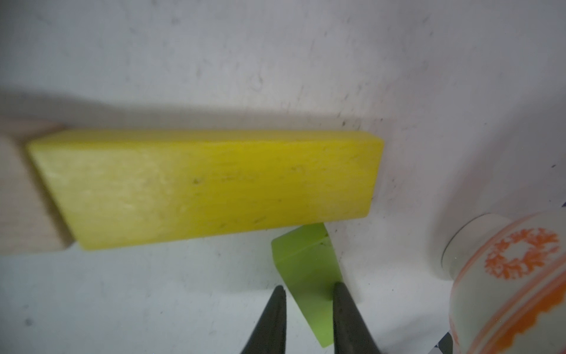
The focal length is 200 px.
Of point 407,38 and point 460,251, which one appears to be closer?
point 407,38

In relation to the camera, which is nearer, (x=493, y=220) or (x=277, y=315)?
(x=277, y=315)

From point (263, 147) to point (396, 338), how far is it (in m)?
0.187

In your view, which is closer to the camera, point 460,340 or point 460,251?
point 460,340

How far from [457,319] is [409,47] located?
120mm

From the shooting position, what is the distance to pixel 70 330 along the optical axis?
76 mm

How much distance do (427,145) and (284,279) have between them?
0.265 feet

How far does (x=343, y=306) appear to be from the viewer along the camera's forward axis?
7.8 centimetres

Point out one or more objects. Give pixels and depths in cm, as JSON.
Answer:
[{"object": "small lime block", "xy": [302, 254], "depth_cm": 7.8}, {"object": "orange-patterned bowl", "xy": [504, 276], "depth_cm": 8.5}]

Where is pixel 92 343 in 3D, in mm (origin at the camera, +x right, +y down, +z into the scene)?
(-84, 61, 81)

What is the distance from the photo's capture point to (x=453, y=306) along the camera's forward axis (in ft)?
0.340

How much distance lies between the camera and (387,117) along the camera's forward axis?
7.6cm

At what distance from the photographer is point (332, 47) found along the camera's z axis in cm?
6.0

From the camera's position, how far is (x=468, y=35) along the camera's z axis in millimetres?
71

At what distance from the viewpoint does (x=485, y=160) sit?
0.100 meters

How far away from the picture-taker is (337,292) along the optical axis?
0.086m

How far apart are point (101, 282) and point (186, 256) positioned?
0.096ft

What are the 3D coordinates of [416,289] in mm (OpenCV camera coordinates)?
(84, 68, 136)
